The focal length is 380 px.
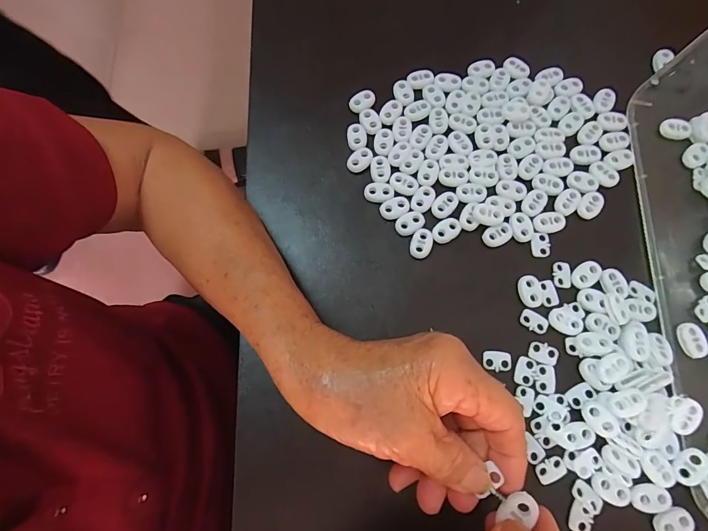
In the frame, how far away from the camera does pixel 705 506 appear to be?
227 millimetres

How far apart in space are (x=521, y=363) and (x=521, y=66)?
9.44 inches

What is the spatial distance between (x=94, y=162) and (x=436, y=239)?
0.225 meters

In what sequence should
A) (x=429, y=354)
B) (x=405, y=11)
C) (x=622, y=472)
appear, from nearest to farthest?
(x=429, y=354) → (x=622, y=472) → (x=405, y=11)

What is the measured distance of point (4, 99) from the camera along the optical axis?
205 millimetres

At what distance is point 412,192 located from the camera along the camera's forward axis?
292 mm

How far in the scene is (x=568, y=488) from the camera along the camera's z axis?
239mm

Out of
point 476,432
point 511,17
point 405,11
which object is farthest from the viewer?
point 511,17

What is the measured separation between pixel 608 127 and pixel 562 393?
0.210m

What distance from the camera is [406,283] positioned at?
0.280 metres

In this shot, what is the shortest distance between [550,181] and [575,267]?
6.8 cm

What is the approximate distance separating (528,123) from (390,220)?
13.5cm

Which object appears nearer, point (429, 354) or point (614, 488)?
point (429, 354)

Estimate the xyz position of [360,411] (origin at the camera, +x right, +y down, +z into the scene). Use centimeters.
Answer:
(0.3, 6.4, 16.8)

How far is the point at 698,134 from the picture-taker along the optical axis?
0.960 ft

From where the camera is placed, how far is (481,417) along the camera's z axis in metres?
0.178

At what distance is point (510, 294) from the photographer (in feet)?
0.893

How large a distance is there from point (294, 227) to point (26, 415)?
0.603ft

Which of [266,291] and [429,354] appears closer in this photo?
[429,354]

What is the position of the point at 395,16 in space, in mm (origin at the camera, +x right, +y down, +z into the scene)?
(36, -219, 338)

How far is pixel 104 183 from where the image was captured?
23.4cm

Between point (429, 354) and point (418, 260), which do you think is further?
point (418, 260)

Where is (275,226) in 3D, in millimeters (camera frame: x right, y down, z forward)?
(-59, -29, 289)
